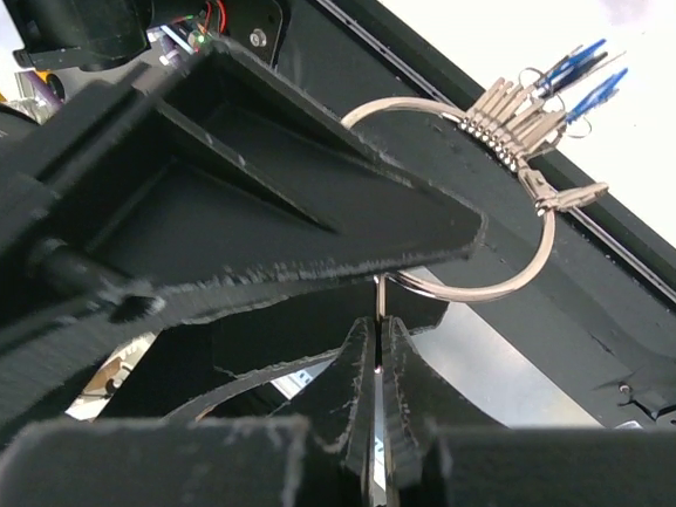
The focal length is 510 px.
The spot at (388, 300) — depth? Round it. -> 17 cm from the camera.
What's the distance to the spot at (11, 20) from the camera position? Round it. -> About 34 cm from the camera.
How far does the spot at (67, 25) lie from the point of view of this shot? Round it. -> Roughly 35 cm.
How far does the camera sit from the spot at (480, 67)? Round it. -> I'd estimate 31 cm.
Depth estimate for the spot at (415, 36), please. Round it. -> Depth: 33 cm.
